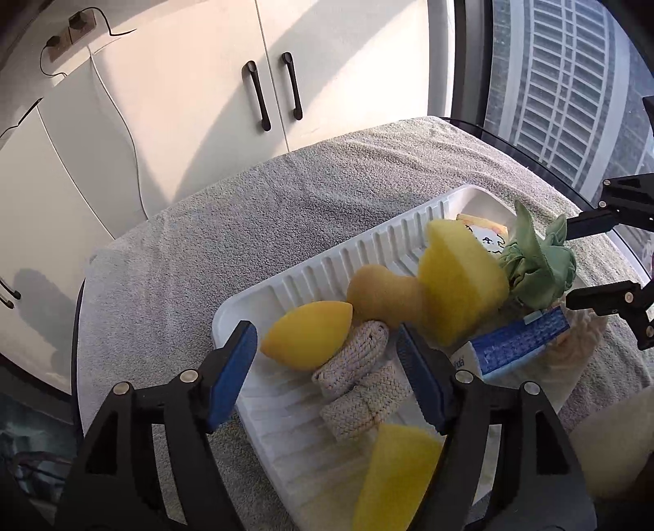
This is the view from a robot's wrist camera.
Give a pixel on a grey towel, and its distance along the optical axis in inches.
[229, 213], 11.1 inches

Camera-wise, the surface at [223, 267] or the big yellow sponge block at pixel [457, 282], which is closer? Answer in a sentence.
Between the surface at [223, 267] and the big yellow sponge block at pixel [457, 282], the one closer to the camera is the big yellow sponge block at pixel [457, 282].

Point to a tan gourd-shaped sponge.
[384, 294]

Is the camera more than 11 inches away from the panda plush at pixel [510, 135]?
The camera can't see the panda plush from here.

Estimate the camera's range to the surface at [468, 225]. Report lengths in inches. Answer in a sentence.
The z-distance from the camera to the surface at [468, 225] is 7.4 inches.

